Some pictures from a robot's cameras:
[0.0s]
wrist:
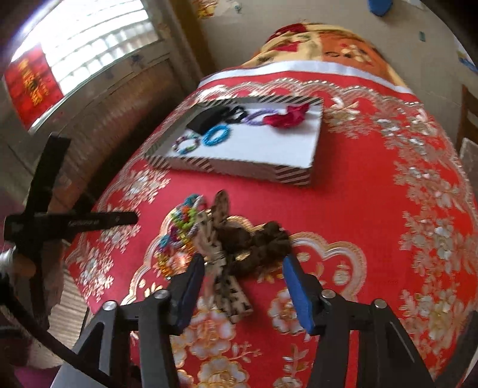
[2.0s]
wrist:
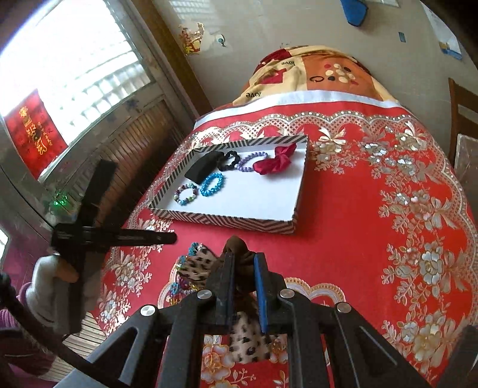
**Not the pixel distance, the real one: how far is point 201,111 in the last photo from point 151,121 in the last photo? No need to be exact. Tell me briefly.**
Roughly 0.31m in a straight line.

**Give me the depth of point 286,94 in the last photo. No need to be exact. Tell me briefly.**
0.45m from the camera.

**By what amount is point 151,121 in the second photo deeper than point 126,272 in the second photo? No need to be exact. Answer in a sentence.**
The gap is 0.30m.

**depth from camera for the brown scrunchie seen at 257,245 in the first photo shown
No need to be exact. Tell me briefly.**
0.19m.

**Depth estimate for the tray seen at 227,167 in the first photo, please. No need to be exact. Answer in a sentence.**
I'd say 0.26m.

